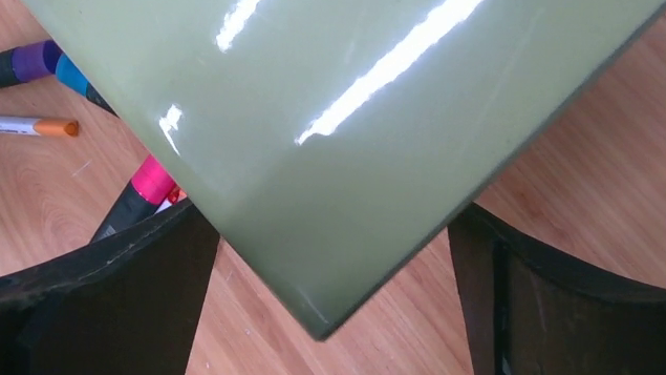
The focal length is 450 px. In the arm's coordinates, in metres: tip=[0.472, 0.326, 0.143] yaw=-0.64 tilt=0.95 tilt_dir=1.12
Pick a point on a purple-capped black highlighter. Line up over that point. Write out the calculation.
Purple-capped black highlighter: pixel (19, 65)
Going straight down, the gripper lands at: (332, 202)
Offset right in the picture: about -0.276 m
Offset up in the picture: about 0.088 m
Picture right, in the arm's axes = (cos(yaw), sin(yaw)) = (cos(-0.64), sin(-0.64)) = (0.802, -0.597)
Picture up, in the arm's axes = (-sin(yaw), cos(yaw)) = (0.597, 0.802)
Move = offset right * picture right + offset up * picture up = -0.276 * (0.802, -0.597) + 0.088 * (0.597, 0.802) = (-0.169, 0.235) m
New position = tip + move = (0.472, 0.326) + (-0.169, 0.235) = (0.303, 0.561) m
Length of the move = sqrt((-0.169)^2 + 0.235^2) = 0.289 m
Lined up to begin with (within 0.02 m)? 0.289 >= 0.02, so no
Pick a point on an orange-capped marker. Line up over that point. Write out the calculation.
Orange-capped marker: pixel (31, 126)
Going straight down, the gripper lands at: (332, 202)
Offset right in the picture: about -0.272 m
Offset up in the picture: about 0.043 m
Picture right, in the arm's axes = (cos(yaw), sin(yaw)) = (cos(-0.64), sin(-0.64)) = (0.802, -0.597)
Picture up, in the arm's axes = (-sin(yaw), cos(yaw)) = (0.597, 0.802)
Move = offset right * picture right + offset up * picture up = -0.272 * (0.802, -0.597) + 0.043 * (0.597, 0.802) = (-0.192, 0.197) m
New position = tip + move = (0.472, 0.326) + (-0.192, 0.197) = (0.280, 0.523) m
Length of the move = sqrt((-0.192)^2 + 0.197^2) = 0.275 m
Lined up to begin with (within 0.02 m)? 0.275 >= 0.02, so no
